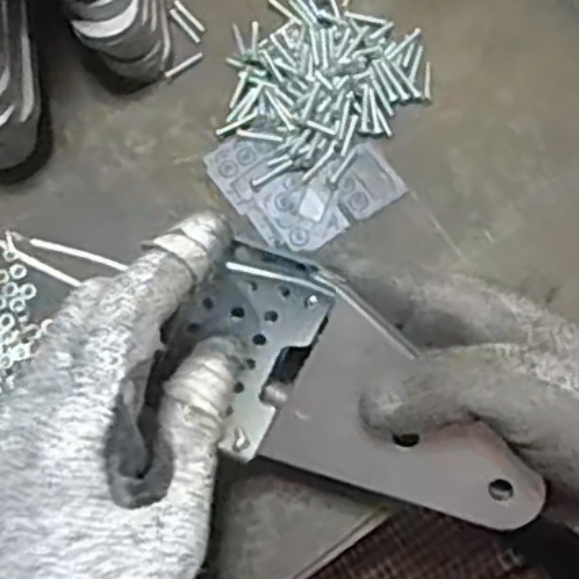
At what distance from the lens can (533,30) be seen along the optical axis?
416 millimetres

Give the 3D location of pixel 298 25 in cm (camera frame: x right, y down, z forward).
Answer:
(0.4, -13.2, 41.3)

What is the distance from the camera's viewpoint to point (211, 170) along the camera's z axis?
15.80 inches

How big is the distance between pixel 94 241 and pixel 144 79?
84mm

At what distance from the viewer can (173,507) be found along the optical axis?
26.0cm

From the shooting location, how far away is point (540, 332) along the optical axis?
0.901 feet

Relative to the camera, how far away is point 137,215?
0.393 m

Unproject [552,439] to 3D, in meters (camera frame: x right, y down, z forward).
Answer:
(0.079, 0.044, 0.259)

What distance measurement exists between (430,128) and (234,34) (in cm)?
10.8

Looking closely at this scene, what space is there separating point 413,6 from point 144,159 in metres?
0.157

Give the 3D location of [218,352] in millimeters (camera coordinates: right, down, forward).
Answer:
(-23, 19, 282)

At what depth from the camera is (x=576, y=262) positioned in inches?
15.03

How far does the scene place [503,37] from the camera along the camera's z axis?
415 mm

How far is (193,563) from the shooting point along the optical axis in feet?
0.853

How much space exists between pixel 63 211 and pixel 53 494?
0.606 ft

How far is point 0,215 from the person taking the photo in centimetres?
39.6

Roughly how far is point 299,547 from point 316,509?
0.051 ft

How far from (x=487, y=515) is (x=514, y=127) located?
7.51 inches
